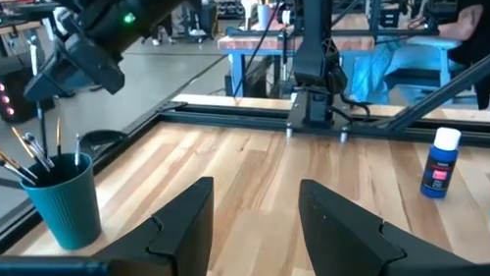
The lateral and vertical move bringing the gripper in line with the teal cup near column 66, row 208 is 20.4 centimeters left and 14.6 centimeters down.
The z-distance from the camera to the teal cup near column 66, row 208 is 37.5 centimeters.
